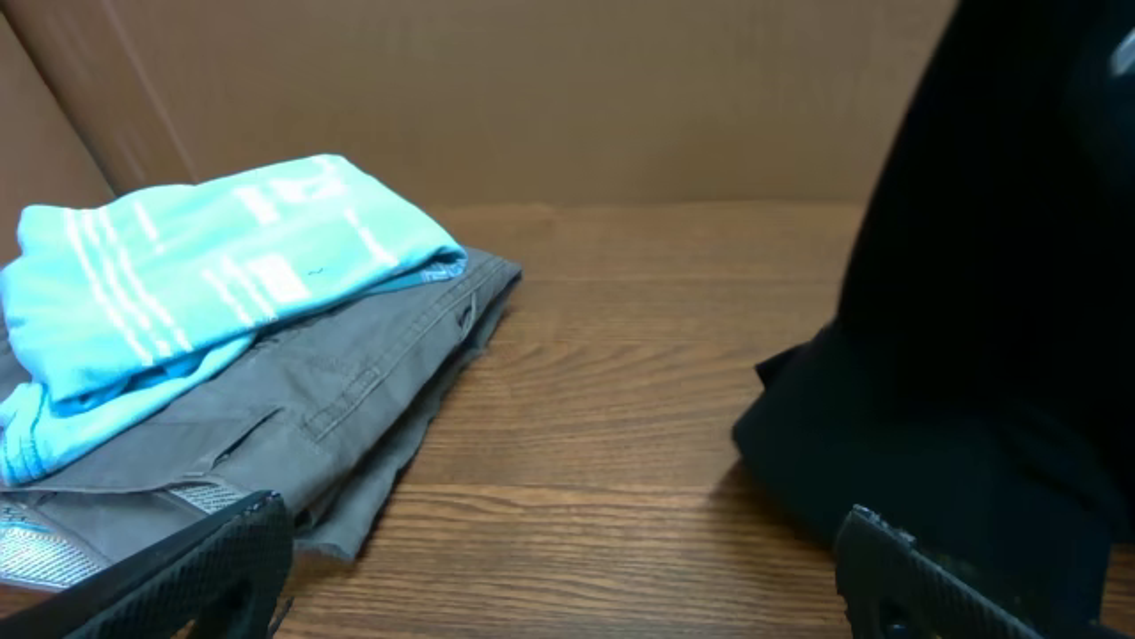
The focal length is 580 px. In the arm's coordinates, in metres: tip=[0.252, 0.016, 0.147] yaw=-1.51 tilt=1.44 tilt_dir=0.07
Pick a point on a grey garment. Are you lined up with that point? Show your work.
Grey garment: at (305, 423)
Going straight down, the gripper lands: below the picture
Gap right in the picture ≈ -0.114 m
Gap up in the picture ≈ 0.118 m
Picture right, in the arm's axes = (cos(yaw), sin(yaw)) = (cos(-1.51), sin(-1.51)) = (0.061, -0.998)
Picture up, in the arm's axes = (-sin(yaw), cos(yaw)) = (0.998, 0.061)
Move = gap right * picture right + gap up * picture up = -0.114 * (0.061, -0.998) + 0.118 * (0.998, 0.061) = (0.111, 0.121) m
Target = tip + move = (0.252, 0.016) + (0.111, 0.121) = (0.363, 0.137) m
Distance to move = sqrt(0.111^2 + 0.121^2) = 0.164 m
Lined up (within 0.02 m)? 0.164 >= 0.02, so no
